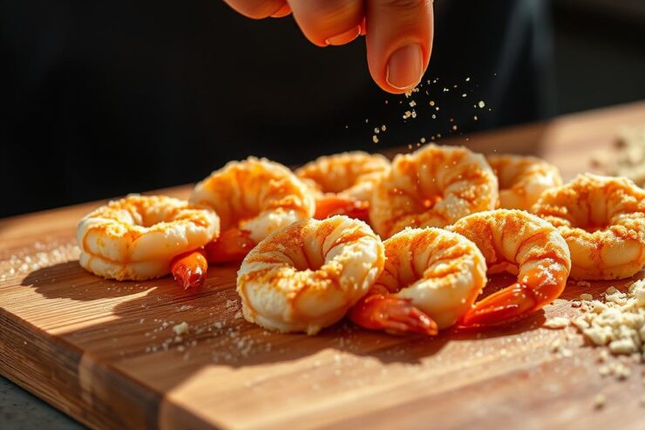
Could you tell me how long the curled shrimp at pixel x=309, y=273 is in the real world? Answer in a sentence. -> Taking its longest dimension, the curled shrimp at pixel x=309, y=273 measures about 4.8 cm.
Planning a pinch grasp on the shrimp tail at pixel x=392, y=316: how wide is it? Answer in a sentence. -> In reality, the shrimp tail at pixel x=392, y=316 is 1.1 cm wide.
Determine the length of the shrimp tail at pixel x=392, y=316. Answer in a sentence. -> The real-world length of the shrimp tail at pixel x=392, y=316 comes to approximately 2.6 cm.
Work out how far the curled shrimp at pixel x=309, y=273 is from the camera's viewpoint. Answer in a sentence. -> In this image, the depth of the curled shrimp at pixel x=309, y=273 is roughly 50.8 cm.
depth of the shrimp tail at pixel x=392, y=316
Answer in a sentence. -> Looking through the camera, the shrimp tail at pixel x=392, y=316 is about 49.8 cm away.
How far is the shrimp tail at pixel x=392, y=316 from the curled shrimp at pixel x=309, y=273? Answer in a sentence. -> The distance of the shrimp tail at pixel x=392, y=316 from the curled shrimp at pixel x=309, y=273 is about 3.0 cm.
